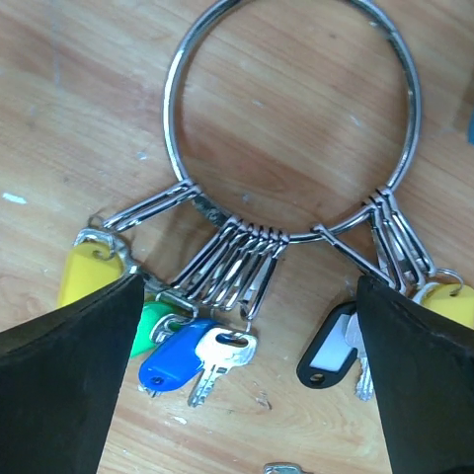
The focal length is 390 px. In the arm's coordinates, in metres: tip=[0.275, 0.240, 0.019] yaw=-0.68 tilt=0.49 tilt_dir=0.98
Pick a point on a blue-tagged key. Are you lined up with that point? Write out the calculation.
Blue-tagged key: pixel (174, 364)
Where the gripper would land: (248, 282)
Gap right in the picture ≈ -0.033 m
Gap up in the picture ≈ -0.041 m
Picture right, in the arm's axes = (cos(yaw), sin(yaw)) = (cos(-0.68), sin(-0.68)) = (0.778, -0.629)
Picture up, in the arm's axes = (-sin(yaw), cos(yaw)) = (0.629, 0.778)
Move = gap right × picture right + gap up × picture up = -0.033 × (0.778, -0.629) + (-0.041) × (0.629, 0.778) = (-0.051, -0.011) m
New position = tip + move = (0.275, 0.240) + (-0.051, -0.011) = (0.224, 0.229) m
Length of the move = √((-0.051)² + (-0.011)²) = 0.052 m
Lined up (within 0.02 m)? 0.052 ≥ 0.02, so no
